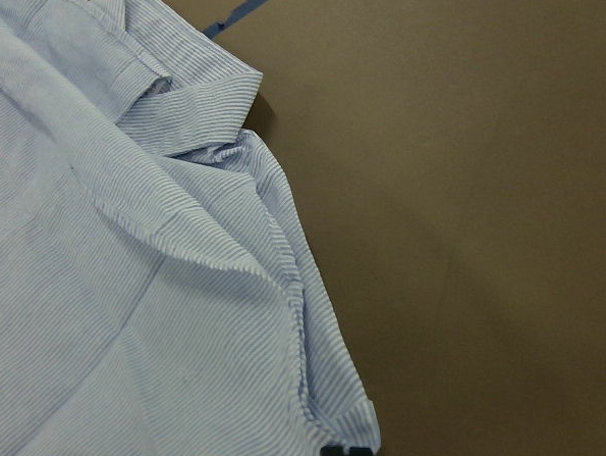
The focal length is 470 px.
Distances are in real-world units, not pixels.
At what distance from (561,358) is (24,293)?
30.1 cm

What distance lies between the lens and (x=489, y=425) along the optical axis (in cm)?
22.9

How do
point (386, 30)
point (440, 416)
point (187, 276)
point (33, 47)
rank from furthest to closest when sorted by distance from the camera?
point (33, 47)
point (386, 30)
point (187, 276)
point (440, 416)

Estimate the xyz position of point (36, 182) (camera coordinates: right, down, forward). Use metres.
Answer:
(-0.173, -0.030, 0.306)

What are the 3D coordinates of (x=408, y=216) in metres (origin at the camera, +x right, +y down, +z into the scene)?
(0.059, -0.006, 0.261)

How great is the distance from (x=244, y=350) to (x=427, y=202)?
0.126 meters

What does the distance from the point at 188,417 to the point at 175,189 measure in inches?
4.71

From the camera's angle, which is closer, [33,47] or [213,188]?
[213,188]

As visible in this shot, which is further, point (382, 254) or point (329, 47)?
point (329, 47)

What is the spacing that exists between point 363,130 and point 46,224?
0.675 ft

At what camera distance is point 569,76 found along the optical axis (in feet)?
0.836

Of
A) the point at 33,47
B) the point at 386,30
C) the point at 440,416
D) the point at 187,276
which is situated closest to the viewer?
the point at 440,416

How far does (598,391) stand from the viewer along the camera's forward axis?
22.0 cm

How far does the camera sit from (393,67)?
28.4 centimetres

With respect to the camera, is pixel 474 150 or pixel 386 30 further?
pixel 386 30

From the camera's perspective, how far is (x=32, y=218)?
0.300 m

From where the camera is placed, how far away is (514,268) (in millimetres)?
241

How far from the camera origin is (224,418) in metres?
0.238

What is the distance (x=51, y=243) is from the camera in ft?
0.962

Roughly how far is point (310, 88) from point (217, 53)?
6.2cm

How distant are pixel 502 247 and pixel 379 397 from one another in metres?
0.101

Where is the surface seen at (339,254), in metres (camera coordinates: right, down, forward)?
(0.021, 0.015, 0.268)

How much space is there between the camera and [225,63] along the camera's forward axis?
0.955 ft
